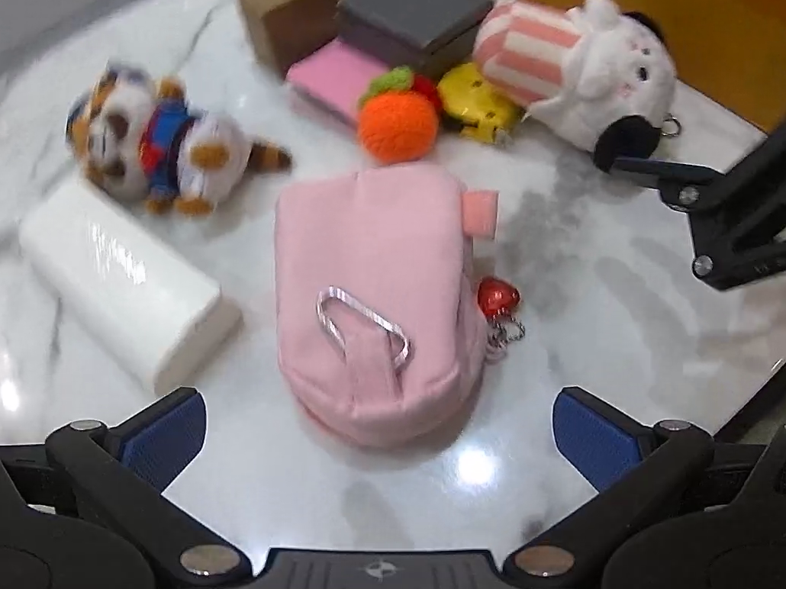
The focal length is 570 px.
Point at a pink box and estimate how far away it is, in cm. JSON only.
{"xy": [336, 79], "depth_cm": 34.7}
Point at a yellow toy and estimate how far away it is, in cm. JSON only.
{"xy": [481, 102], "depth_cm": 32.2}
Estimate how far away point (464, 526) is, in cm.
22.3
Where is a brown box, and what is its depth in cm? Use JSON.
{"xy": [294, 11], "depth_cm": 35.3}
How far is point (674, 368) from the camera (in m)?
0.249
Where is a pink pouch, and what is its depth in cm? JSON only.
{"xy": [373, 298], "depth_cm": 24.0}
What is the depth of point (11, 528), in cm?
5.6
